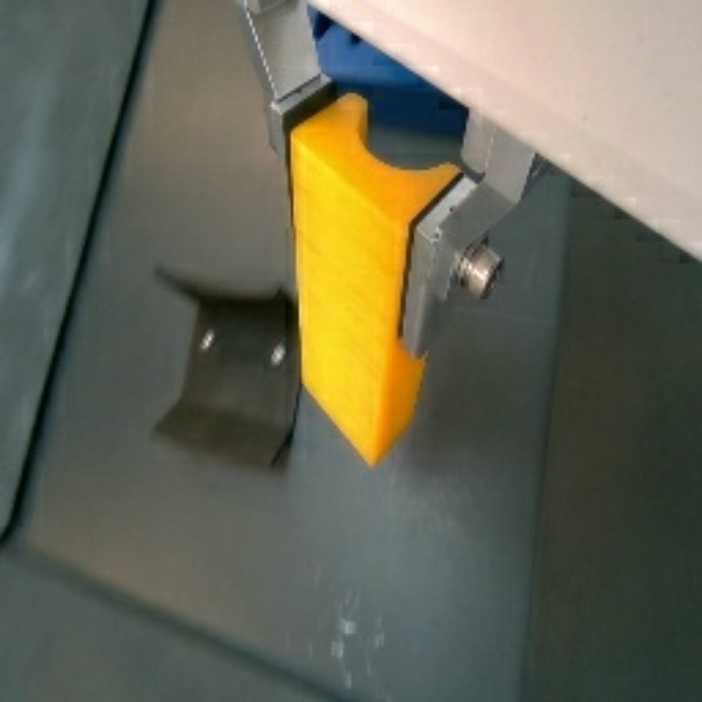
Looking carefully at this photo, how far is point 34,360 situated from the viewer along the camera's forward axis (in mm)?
452

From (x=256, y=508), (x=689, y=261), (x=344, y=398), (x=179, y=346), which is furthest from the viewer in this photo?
(x=179, y=346)

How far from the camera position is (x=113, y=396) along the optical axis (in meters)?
0.44

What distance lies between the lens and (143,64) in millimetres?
522

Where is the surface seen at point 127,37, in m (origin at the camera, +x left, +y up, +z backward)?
(0.261, 0.286, -0.514)

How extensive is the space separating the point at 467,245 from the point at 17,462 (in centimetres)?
51.1

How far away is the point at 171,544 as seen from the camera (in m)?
0.40

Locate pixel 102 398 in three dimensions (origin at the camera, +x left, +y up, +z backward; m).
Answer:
(0.252, -0.038, -0.446)

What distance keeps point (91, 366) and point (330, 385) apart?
0.39 m

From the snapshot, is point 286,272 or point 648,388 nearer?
point 648,388

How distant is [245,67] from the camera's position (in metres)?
0.48

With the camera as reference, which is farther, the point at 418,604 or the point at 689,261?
the point at 418,604

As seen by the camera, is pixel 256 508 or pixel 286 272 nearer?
pixel 256 508

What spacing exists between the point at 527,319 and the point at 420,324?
0.26 m

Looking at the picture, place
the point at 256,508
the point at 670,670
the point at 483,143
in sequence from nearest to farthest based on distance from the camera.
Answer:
1. the point at 483,143
2. the point at 670,670
3. the point at 256,508

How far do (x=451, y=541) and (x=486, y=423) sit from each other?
0.07 m

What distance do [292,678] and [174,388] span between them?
0.23 metres

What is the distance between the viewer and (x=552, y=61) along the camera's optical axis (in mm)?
67

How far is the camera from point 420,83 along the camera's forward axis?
357 mm

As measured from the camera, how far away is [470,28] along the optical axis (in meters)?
0.07

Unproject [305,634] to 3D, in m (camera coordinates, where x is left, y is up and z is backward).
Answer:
(0.030, -0.174, -0.348)

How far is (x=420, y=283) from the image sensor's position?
0.11m

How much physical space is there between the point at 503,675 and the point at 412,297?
0.28 meters
